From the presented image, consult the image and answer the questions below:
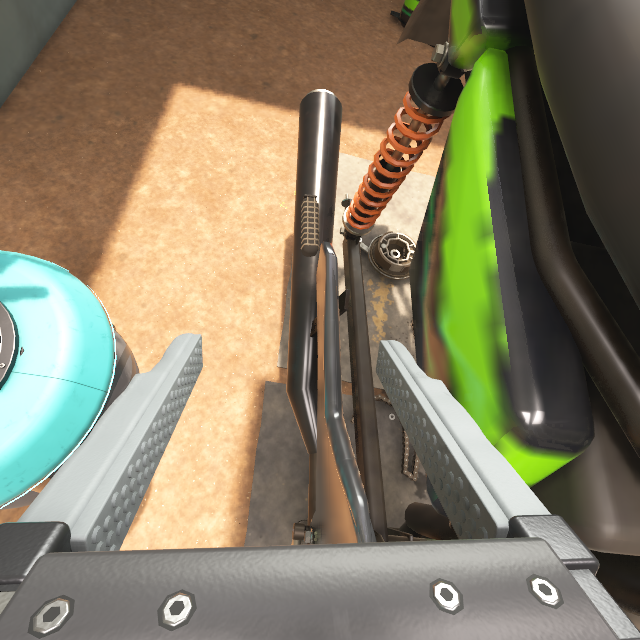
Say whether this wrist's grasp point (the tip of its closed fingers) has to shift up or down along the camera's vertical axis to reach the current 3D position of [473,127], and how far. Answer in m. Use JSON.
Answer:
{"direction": "up", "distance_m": 0.147}

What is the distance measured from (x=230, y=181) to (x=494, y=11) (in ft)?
3.110

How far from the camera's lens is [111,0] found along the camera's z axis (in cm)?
131.6

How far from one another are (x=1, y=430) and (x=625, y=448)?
1.848ft

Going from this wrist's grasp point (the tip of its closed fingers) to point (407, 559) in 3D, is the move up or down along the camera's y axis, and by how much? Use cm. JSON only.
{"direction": "down", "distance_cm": 2.2}

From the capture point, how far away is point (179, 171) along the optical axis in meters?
1.067

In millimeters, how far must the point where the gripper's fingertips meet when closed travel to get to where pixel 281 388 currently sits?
714

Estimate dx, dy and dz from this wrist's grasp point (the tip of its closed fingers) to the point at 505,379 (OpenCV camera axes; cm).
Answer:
(11.2, 1.6, 2.4)

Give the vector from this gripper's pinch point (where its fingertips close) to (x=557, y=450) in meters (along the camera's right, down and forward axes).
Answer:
(0.138, 0.053, 0.021)

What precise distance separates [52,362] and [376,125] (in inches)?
50.17

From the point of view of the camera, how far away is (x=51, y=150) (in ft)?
3.332

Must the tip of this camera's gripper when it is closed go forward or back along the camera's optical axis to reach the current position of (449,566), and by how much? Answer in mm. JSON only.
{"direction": "back", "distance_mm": 112}

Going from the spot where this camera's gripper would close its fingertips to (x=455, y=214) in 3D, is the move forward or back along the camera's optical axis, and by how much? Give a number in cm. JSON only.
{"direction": "forward", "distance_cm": 7.5}

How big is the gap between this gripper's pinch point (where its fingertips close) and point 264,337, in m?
0.755

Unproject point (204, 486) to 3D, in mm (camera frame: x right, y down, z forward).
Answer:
(-244, 352, 756)

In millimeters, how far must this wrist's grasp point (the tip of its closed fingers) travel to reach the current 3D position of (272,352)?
742

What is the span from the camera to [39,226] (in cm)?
91.9

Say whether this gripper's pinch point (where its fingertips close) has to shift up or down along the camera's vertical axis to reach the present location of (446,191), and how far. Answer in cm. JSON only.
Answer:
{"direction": "up", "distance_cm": 10.8}

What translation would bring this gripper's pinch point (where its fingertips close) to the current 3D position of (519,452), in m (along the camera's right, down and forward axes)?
(0.120, 0.056, 0.026)

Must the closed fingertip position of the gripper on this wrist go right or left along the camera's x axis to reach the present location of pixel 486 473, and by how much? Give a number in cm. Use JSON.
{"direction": "right", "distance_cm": 5.4}
